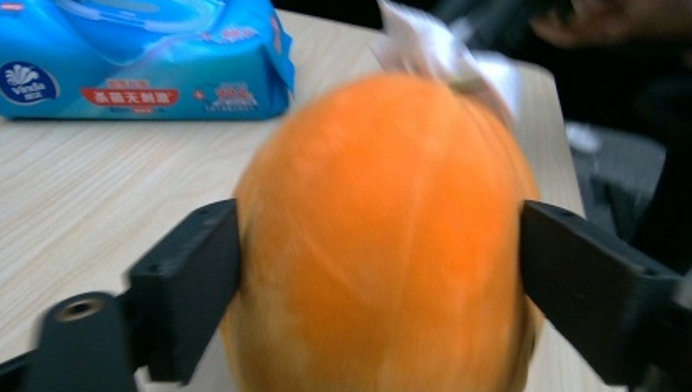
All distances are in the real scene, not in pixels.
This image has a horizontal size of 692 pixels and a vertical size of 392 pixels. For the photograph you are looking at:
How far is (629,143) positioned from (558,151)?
173.6 cm

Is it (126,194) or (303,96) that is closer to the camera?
(126,194)

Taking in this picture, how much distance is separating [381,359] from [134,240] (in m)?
0.170

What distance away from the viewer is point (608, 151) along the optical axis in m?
1.550

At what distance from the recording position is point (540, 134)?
0.314 metres

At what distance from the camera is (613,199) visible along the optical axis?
1.328 m

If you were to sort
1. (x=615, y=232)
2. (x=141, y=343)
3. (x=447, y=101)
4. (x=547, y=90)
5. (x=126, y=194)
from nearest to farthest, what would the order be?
(x=141, y=343)
(x=447, y=101)
(x=126, y=194)
(x=547, y=90)
(x=615, y=232)

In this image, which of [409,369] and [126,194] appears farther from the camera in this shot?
[126,194]

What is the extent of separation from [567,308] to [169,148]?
25.0 cm

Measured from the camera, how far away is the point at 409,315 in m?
0.077

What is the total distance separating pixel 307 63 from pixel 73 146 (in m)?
0.215

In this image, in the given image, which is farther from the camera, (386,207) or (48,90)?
(48,90)

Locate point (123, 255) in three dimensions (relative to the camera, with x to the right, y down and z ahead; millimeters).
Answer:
(-117, 31, 187)

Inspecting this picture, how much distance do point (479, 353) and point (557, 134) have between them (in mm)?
297

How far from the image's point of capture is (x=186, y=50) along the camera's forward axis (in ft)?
0.780

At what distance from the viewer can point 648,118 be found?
0.999 ft

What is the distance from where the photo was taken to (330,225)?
0.083 metres

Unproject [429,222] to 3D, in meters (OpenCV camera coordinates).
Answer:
(0.019, 0.006, 0.082)

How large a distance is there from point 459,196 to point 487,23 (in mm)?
89

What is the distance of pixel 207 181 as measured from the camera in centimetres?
23.1

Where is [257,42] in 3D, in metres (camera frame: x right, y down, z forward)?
(-0.062, -0.107, 0.249)

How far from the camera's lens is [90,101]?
0.803 feet

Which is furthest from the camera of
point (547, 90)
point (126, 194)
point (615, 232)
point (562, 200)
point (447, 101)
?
point (615, 232)
